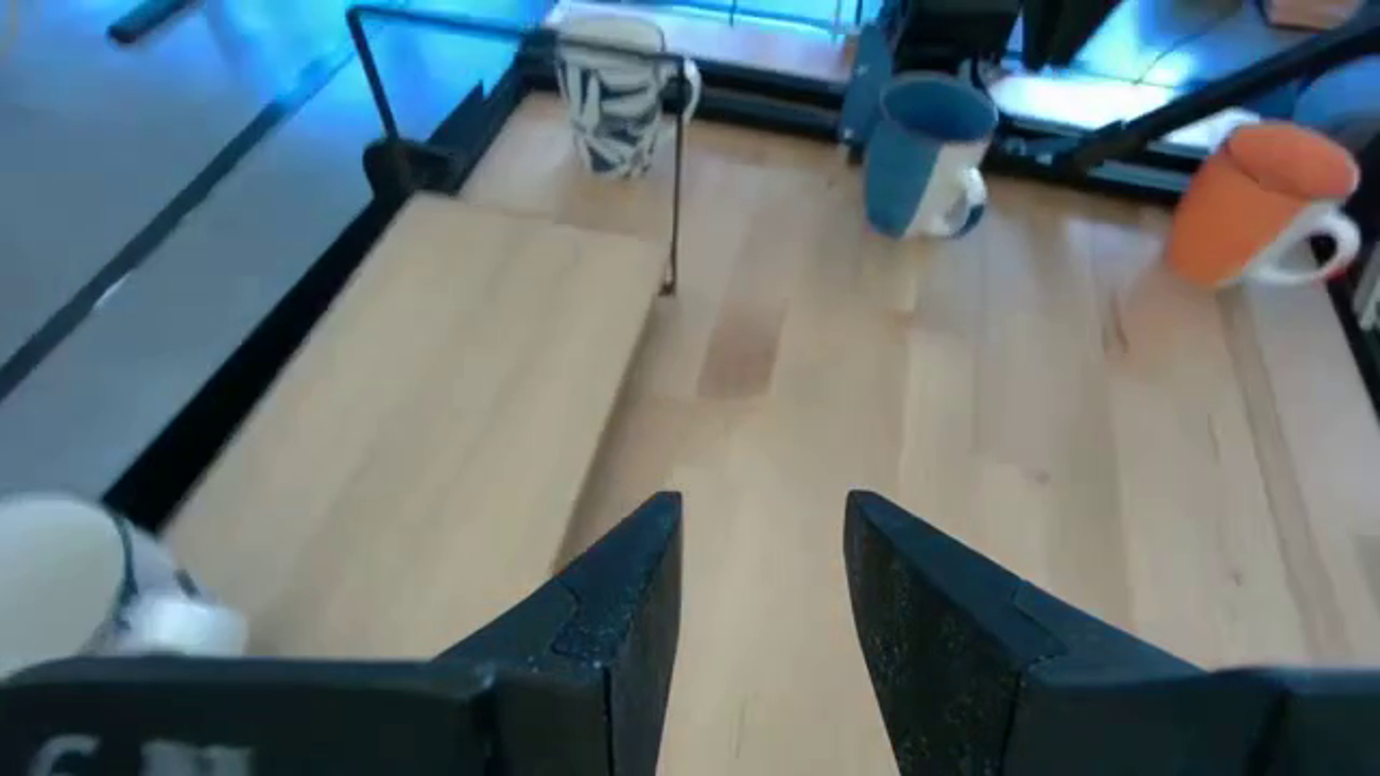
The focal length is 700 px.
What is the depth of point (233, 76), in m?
2.09
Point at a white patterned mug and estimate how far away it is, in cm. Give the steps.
Position in the image: (611, 85)
Edges: (563, 97), (660, 97)
Span in the image = 660 - 563 = 97 px
Physical span ≈ 7.6 cm
Distance from the camera = focal length * physical span / span in the image = 700 * 7.6 / 97 = 54.8 cm
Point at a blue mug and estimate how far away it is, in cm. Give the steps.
Position in the image: (936, 117)
Edges: (917, 234), (940, 76)
Span in the image = sqrt((940 - 917)^2 + (234 - 76)^2) = 160 px
Physical span ≈ 11.8 cm
Distance from the camera = focal length * physical span / span in the image = 700 * 11.8 / 160 = 51.6 cm
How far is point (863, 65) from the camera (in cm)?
64.0
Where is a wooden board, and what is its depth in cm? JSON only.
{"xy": [371, 520], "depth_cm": 36.5}
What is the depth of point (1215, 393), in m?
0.50
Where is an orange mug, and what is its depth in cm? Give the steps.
Position in the image: (1273, 186)
Edges: (1262, 123), (1262, 281)
Span in the image = 281 - 123 = 158 px
Physical span ≈ 11.6 cm
Distance from the camera = focal length * physical span / span in the image = 700 * 11.6 / 158 = 51.4 cm
